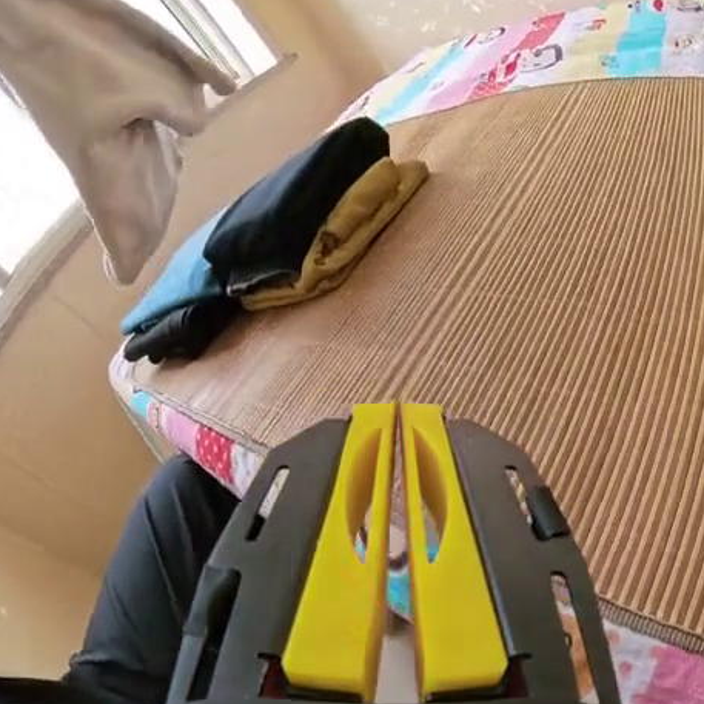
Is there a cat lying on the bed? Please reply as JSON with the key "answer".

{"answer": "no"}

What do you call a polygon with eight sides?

An octagon

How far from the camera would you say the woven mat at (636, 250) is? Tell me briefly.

The depth of the woven mat at (636, 250) is 0.343 meters.

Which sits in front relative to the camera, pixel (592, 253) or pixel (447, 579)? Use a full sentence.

Of pixel (592, 253) and pixel (447, 579), nearest the camera position is pixel (447, 579).

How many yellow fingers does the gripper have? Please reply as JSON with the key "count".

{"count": 2}

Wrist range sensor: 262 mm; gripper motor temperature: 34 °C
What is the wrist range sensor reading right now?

The wrist range sensor reads 262 mm.

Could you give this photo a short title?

Folded clothes on a bed

